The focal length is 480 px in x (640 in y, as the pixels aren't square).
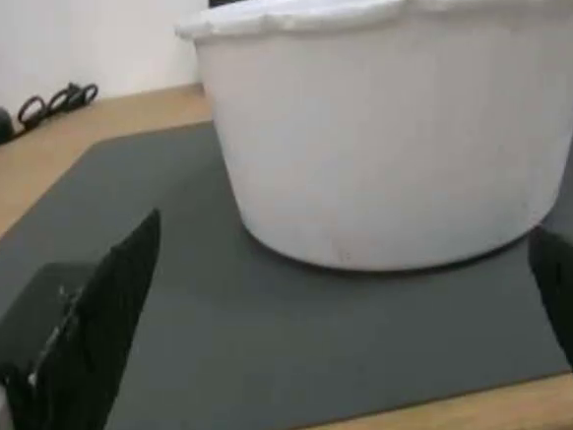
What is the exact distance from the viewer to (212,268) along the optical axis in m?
0.259

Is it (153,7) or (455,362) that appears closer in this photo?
(455,362)

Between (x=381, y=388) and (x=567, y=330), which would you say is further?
(x=381, y=388)

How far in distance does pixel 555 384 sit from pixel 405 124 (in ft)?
0.293

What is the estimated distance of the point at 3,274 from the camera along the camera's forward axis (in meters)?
0.286

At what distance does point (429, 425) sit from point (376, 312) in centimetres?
5.1

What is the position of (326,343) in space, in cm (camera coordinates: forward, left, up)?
(19.6, -1.7, -4.0)

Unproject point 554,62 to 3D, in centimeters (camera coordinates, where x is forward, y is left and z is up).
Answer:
(18.8, -10.8, 4.6)

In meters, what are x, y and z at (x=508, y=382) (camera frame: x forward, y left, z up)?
(0.166, -0.080, -0.045)

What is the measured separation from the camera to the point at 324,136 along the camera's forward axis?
7.63 inches

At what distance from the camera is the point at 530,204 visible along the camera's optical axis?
0.217 meters

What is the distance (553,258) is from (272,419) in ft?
0.340

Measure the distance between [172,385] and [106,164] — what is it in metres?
0.283

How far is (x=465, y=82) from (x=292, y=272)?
0.107m

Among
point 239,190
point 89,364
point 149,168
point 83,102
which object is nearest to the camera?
point 89,364

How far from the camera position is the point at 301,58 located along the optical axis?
183 mm

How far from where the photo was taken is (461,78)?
0.581 feet

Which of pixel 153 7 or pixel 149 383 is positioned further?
pixel 153 7

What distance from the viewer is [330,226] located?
212 mm

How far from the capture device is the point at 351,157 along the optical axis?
0.638ft

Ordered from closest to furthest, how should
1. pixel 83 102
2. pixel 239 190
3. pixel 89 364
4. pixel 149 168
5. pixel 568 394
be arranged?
1. pixel 89 364
2. pixel 568 394
3. pixel 239 190
4. pixel 149 168
5. pixel 83 102

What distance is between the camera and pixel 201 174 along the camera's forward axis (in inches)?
14.94

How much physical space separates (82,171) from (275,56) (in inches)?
11.75
